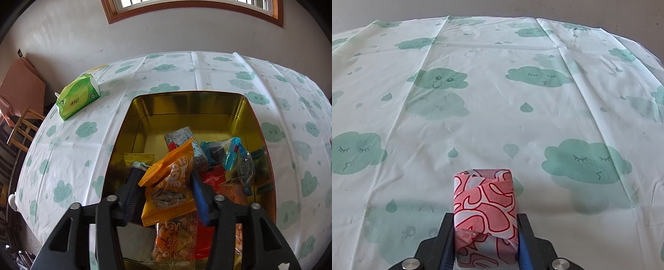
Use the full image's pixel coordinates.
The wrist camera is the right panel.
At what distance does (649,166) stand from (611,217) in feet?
0.228

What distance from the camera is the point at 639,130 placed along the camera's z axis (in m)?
0.197

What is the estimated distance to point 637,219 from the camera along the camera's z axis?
0.130 metres

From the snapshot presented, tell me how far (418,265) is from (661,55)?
1459 millimetres

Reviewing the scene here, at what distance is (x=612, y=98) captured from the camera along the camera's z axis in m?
0.231

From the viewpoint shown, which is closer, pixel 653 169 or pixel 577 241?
pixel 577 241

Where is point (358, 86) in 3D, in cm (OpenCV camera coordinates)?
(-15.8, -6.0, 22.8)

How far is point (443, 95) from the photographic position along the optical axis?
0.700ft

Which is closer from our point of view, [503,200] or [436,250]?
[436,250]

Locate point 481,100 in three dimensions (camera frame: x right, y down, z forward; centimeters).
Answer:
(-1.5, -3.2, 21.1)

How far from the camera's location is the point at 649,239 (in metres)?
0.119

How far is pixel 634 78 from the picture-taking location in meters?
0.277

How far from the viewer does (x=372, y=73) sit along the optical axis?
9.79 inches

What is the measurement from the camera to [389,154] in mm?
159

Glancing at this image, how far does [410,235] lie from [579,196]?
108mm

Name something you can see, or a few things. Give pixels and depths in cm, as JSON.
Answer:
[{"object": "pink wrapped block", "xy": [485, 208], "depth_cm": 10.5}, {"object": "counter", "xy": [564, 87], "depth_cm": 23.7}]

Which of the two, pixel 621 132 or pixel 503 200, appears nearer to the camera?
pixel 503 200

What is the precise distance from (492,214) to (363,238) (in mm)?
81
